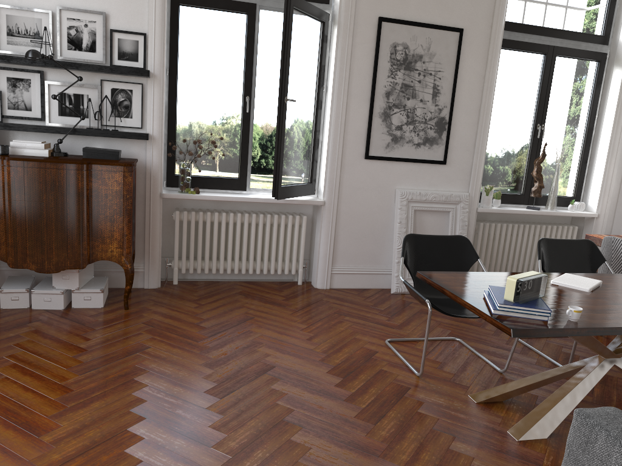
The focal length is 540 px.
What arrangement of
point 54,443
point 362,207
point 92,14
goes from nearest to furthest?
point 54,443, point 92,14, point 362,207

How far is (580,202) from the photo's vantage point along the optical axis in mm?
6231

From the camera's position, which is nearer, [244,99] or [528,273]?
[528,273]

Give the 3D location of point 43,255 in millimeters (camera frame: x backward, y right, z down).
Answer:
(-4121, -2047, 84)

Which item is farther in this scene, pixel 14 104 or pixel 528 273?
pixel 14 104

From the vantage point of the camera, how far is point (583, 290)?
326cm

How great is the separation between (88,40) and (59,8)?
31 centimetres

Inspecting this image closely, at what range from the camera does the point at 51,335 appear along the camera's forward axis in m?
3.83

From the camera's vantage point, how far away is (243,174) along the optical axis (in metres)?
5.32

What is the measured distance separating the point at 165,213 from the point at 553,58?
4.47 m

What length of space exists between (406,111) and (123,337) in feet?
11.0

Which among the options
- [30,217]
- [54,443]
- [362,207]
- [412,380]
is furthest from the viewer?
[362,207]

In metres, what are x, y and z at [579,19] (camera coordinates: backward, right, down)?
(-5.89, 2.94, -2.46)

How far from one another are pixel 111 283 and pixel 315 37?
297 centimetres

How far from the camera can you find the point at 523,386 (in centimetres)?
332

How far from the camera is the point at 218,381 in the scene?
3.35 meters

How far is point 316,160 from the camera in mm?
5434

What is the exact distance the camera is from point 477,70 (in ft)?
17.8

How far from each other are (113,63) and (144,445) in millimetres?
3269

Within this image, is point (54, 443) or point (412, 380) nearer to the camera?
point (54, 443)

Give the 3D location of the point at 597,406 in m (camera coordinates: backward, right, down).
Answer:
(-3.42, 1.82, 1.03)

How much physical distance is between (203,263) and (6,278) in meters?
1.73

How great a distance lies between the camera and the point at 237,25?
16.5 feet
